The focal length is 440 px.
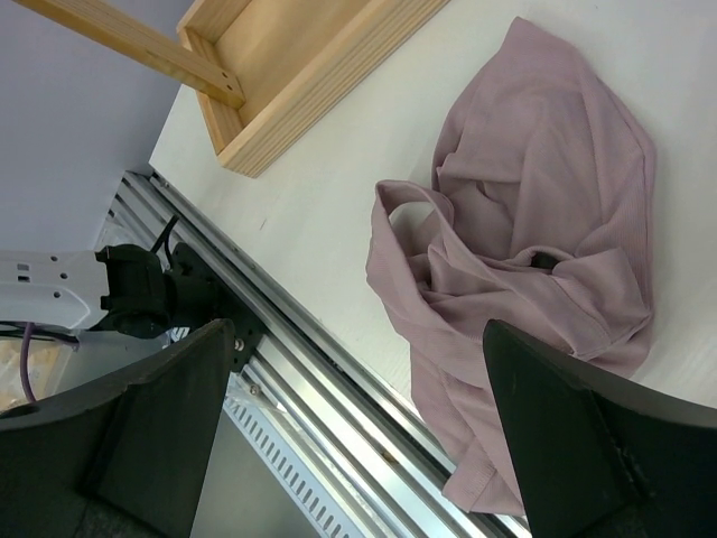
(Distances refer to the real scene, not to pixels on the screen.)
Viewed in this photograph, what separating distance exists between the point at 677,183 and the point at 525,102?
0.129 metres

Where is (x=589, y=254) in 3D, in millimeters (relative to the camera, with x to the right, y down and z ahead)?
(158, -13, 303)

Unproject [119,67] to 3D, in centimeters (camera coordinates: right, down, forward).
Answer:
(-34.8, -29.4, 61.9)

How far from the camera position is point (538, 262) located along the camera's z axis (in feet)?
0.984

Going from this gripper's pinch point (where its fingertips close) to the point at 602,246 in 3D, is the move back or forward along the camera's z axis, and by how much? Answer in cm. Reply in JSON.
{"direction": "forward", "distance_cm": 15.0}

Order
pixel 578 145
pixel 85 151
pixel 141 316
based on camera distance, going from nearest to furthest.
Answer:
1. pixel 578 145
2. pixel 141 316
3. pixel 85 151

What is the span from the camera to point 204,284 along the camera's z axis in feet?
1.718

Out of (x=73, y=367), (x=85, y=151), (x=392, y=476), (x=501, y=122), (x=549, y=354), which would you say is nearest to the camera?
(x=549, y=354)

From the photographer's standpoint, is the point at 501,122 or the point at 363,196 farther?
the point at 363,196

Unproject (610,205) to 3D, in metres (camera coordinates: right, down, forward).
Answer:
(0.178, -0.049, 0.314)

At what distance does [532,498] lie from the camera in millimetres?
109

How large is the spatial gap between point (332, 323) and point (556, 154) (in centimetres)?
25.5

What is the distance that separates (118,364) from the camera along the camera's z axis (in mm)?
667

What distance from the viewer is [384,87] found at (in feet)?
1.450

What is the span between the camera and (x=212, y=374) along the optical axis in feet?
0.422

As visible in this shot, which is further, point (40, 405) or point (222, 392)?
point (222, 392)

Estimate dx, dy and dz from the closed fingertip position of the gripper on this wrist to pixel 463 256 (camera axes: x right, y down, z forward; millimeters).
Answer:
(72, -32, 158)

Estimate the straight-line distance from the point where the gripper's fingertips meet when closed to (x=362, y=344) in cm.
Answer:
28.0

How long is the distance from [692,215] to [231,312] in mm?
449

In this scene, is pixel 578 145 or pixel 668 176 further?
pixel 578 145

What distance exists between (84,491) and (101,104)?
2.337 feet

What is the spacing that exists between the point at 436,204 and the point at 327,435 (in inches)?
10.09

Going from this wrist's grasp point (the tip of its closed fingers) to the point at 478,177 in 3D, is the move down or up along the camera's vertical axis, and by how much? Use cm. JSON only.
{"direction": "up", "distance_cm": 9.7}

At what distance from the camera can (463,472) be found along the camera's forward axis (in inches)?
13.14

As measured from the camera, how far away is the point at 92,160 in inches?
26.22

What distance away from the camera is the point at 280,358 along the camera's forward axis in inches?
18.94

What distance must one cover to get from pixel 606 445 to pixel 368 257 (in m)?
0.361
